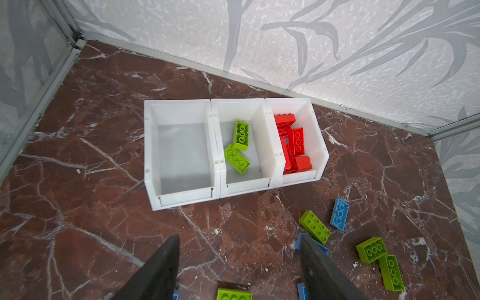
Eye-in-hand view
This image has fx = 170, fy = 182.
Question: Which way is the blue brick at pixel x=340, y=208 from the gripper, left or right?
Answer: I'd say right.

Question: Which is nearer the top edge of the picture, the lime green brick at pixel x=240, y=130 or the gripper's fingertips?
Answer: The lime green brick at pixel x=240, y=130 is nearer the top of the picture than the gripper's fingertips.

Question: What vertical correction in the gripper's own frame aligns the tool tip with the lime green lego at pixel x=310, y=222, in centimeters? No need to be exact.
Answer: The TCP, moving up or down in the gripper frame to center on the lime green lego at pixel x=310, y=222, needs to go 21 cm down.

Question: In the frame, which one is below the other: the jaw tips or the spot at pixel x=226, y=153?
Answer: The jaw tips appear below the spot at pixel x=226, y=153 in the frame.

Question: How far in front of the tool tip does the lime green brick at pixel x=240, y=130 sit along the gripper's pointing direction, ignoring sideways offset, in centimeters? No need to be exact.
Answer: Looks like 31 cm.

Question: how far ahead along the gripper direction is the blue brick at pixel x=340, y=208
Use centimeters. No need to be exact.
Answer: Approx. 25 cm.

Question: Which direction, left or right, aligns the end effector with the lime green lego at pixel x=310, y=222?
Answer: That's right.

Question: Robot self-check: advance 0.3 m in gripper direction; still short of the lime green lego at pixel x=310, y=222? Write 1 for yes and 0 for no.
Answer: 0

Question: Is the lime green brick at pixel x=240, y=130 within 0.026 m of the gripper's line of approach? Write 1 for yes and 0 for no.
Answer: 0

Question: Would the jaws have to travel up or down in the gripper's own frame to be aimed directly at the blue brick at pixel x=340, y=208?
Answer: In the gripper frame, the vertical direction toward the blue brick at pixel x=340, y=208 is down.

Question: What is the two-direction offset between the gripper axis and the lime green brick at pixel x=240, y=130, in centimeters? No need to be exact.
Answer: Go 1 cm to the right and 5 cm down.

